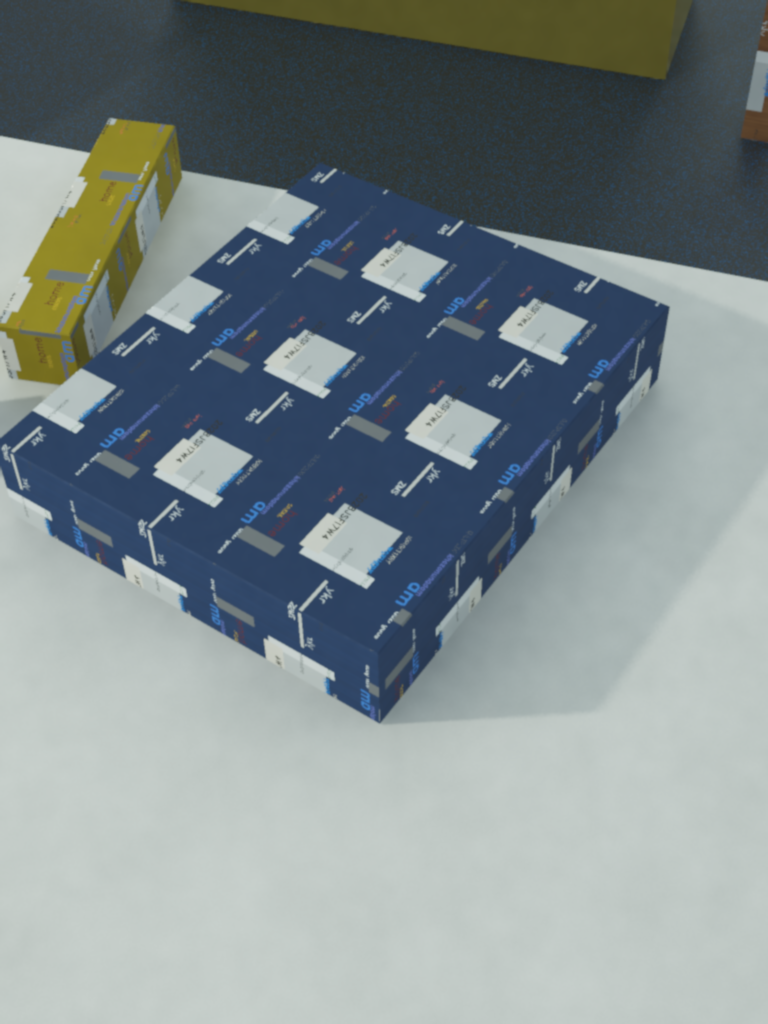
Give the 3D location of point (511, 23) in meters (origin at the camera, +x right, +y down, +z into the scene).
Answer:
(0.206, -0.790, 2.472)

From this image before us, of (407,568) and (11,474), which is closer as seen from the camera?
(407,568)

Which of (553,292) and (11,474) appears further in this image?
(553,292)

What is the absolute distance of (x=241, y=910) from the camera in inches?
24.92

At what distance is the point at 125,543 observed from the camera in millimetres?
723

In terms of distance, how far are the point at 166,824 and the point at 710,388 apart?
37.9 cm

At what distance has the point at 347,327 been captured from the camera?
0.786 meters

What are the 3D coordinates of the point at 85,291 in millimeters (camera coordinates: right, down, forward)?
(-162, -120, 829)

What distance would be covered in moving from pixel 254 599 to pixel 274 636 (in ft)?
0.075

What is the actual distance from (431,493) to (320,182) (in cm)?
24.4

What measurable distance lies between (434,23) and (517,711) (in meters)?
2.029

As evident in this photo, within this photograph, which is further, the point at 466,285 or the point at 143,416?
the point at 466,285

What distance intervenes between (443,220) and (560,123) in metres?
1.631

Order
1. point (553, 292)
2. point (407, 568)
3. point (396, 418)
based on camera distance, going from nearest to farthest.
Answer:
point (407, 568), point (396, 418), point (553, 292)

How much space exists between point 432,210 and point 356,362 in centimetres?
12.8

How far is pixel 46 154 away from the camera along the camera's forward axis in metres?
0.978

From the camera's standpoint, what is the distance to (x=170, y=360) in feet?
2.533

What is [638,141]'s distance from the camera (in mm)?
2359

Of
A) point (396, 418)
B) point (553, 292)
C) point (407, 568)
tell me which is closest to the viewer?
point (407, 568)

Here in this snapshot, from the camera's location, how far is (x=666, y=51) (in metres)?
2.423

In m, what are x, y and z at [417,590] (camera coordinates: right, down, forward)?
(0.015, 0.035, 0.673)

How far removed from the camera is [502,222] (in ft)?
7.326

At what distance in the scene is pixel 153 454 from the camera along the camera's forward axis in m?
0.729
